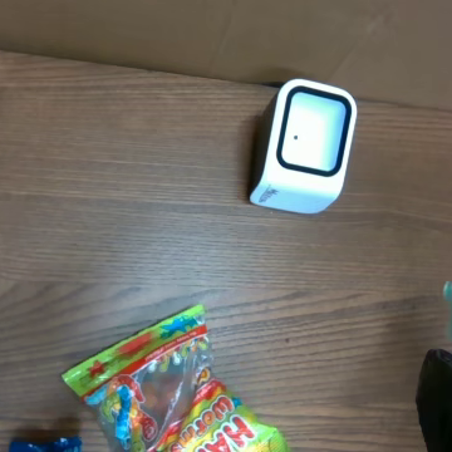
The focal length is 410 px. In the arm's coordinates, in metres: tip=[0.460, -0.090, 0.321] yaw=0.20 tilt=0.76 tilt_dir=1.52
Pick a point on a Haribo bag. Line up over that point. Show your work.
Haribo bag: at (167, 408)
Where the gripper would land: (120, 347)
Error right in the picture ≈ 0.044 m
Error up in the picture ≈ -0.051 m
Picture right, in the arm's axes = (cos(yaw), sin(yaw)) = (cos(0.20), sin(0.20)) = (0.980, 0.199)
Picture up, in the arm's axes = (-sin(yaw), cos(yaw)) = (-0.199, 0.980)
Move = error right × picture right + error up × picture up = 0.044 × (0.980, 0.199) + (-0.051) × (-0.199, 0.980) = (0.053, -0.041) m
New position = tip + move = (0.460, -0.090) + (0.053, -0.041) = (0.513, -0.131) m
Distance to move = √(0.053² + (-0.041)²) = 0.067 m
Lined up before the move (within 0.02 m)? 0.067 ≥ 0.02, so no
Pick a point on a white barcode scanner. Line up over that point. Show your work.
White barcode scanner: at (304, 138)
Where the gripper would land: (120, 347)
Error right in the picture ≈ 0.169 m
Error up in the picture ≈ 0.208 m
Picture right, in the arm's axes = (cos(yaw), sin(yaw)) = (cos(0.20), sin(0.20)) = (0.980, 0.199)
Picture up, in the arm's axes = (-sin(yaw), cos(yaw)) = (-0.199, 0.980)
Move = error right × picture right + error up × picture up = 0.169 × (0.980, 0.199) + 0.208 × (-0.199, 0.980) = (0.124, 0.237) m
New position = tip + move = (0.460, -0.090) + (0.124, 0.237) = (0.584, 0.147) m
Distance to move = √(0.124² + 0.237²) = 0.267 m
Lined up before the move (within 0.02 m)? 0.267 ≥ 0.02, so no
